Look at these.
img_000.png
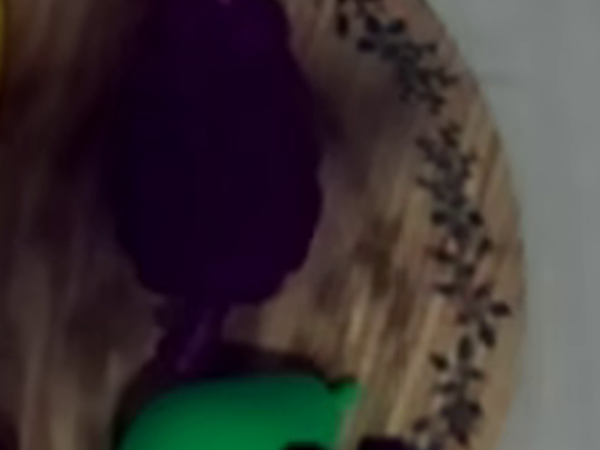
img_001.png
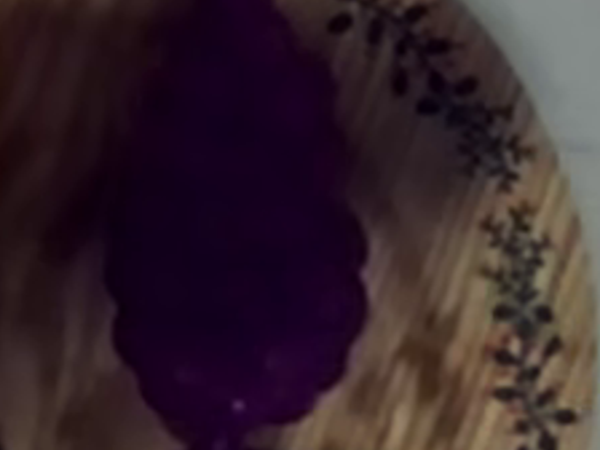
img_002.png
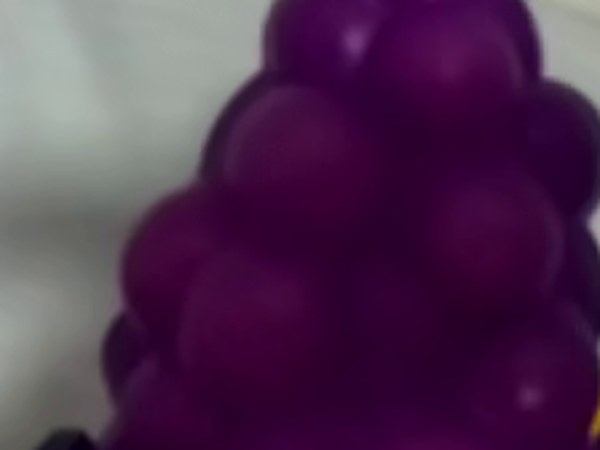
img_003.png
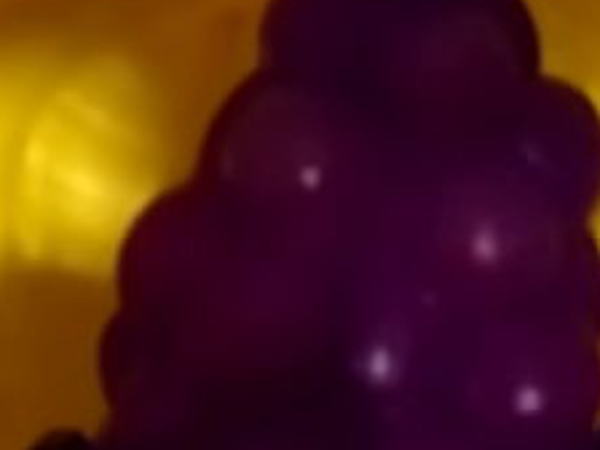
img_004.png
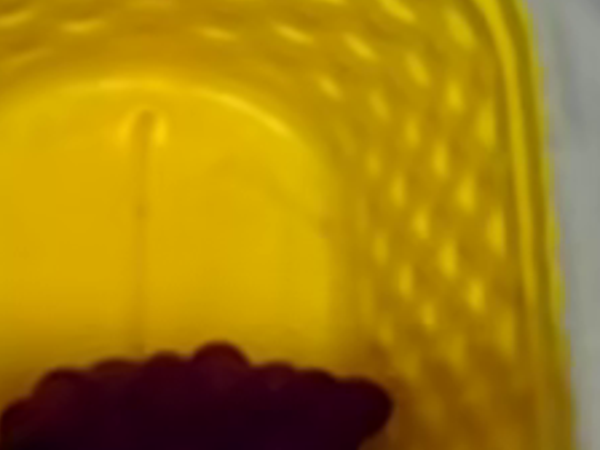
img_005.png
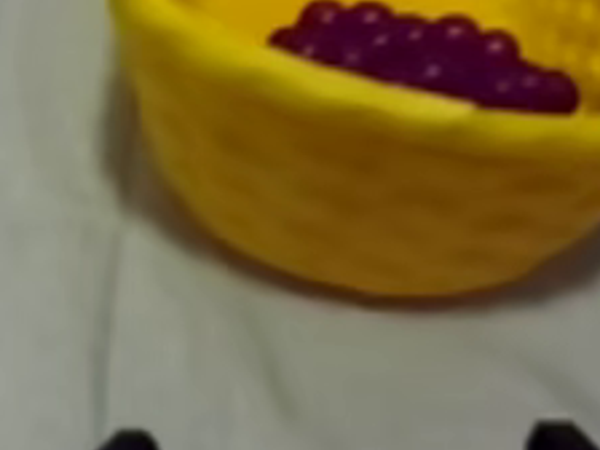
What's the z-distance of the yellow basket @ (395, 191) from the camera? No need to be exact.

0.26 metres

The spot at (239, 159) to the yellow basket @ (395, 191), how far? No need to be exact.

0.04 metres

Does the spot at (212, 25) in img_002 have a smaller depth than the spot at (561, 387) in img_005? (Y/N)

N

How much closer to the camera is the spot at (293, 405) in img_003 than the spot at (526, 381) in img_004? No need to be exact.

0.14 metres

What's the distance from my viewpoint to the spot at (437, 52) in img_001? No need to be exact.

0.27 metres

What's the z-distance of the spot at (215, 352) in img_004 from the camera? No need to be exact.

0.29 metres

